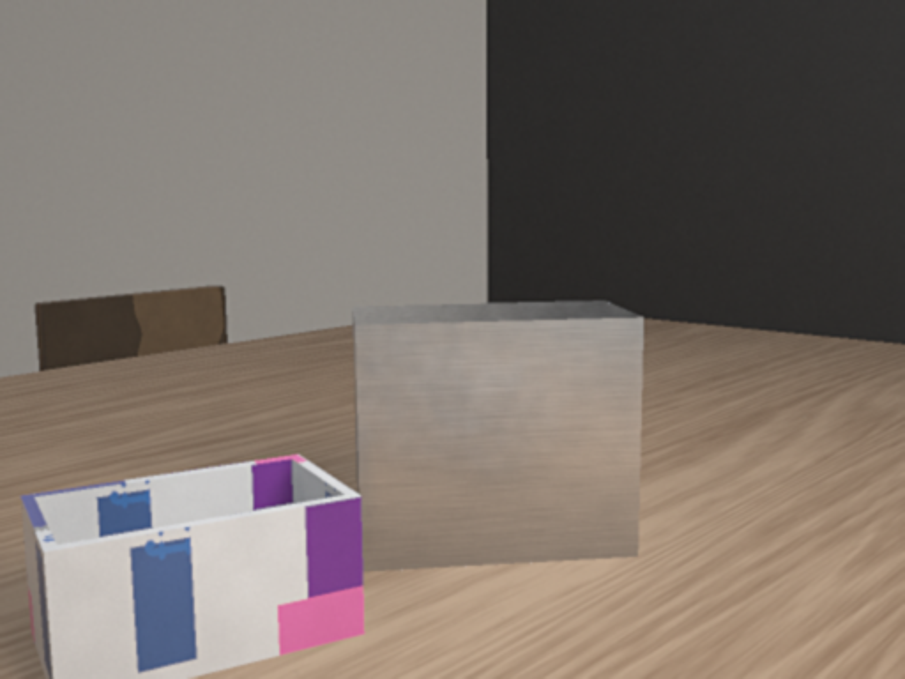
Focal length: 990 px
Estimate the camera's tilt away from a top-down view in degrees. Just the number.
81
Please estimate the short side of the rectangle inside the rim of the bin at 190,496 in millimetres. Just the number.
58
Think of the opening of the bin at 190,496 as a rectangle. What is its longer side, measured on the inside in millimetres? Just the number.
103
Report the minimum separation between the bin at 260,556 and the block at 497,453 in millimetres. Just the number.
24
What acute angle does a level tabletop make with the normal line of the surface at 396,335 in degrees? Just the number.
0
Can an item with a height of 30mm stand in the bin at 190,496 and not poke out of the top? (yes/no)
Yes
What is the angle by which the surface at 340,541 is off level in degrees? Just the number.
90
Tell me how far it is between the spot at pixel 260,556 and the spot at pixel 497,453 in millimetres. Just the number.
127
